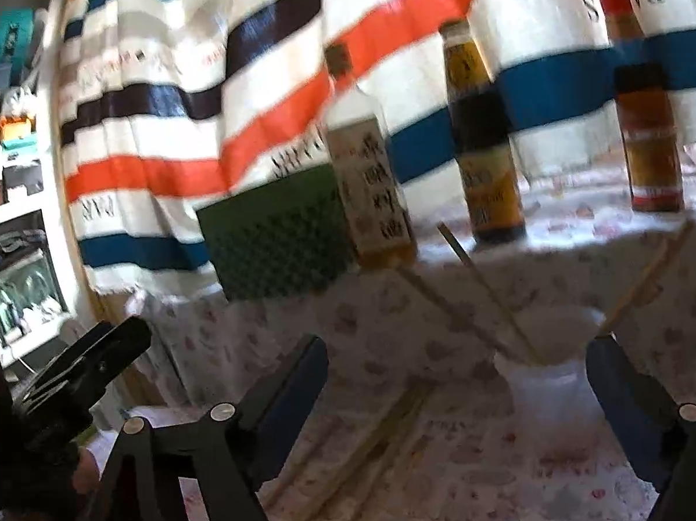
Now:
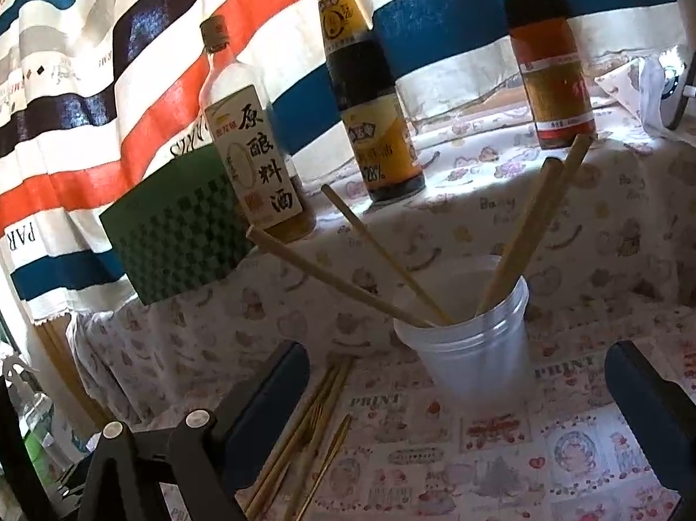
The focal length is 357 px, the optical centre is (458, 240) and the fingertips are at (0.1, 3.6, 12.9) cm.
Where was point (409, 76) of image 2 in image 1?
[525, 132]
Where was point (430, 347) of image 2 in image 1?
[523, 382]
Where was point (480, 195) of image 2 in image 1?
[580, 250]
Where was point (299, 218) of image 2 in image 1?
[406, 247]
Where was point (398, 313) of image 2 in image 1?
[502, 348]
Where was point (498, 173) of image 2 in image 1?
[596, 231]
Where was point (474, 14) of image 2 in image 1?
[587, 79]
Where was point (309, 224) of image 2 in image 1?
[413, 253]
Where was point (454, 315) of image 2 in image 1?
[545, 356]
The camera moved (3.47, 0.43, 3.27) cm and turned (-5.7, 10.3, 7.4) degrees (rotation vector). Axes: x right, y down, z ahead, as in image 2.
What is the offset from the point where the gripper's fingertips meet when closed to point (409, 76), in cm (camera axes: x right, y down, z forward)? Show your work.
Match in image 1: (525, 132)
Lens distortion: too large to triangulate
Depth ≈ 26.8 cm
Right of the camera ≈ -4.0 cm
Down from the camera ≈ -13.3 cm
Offset = (right, down, depth) - fingertips = (-4.0, -13.3, 26.8) - (0.1, 3.6, 12.9) = (-4.1, -16.9, 13.9) cm
Would the fingertips close on that exact spot? no
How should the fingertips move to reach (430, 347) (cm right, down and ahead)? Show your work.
Match in image 1: (523, 382)
Lens distortion: too large to triangulate
Depth ≈ 21.8 cm
Right of the camera ≈ -1.7 cm
Down from the camera ≈ 6.8 cm
Offset = (right, down, depth) - fingertips = (-1.7, 6.8, 21.8) - (0.1, 3.6, 12.9) = (-1.8, 3.2, 8.9) cm
Would the fingertips close on that exact spot? no
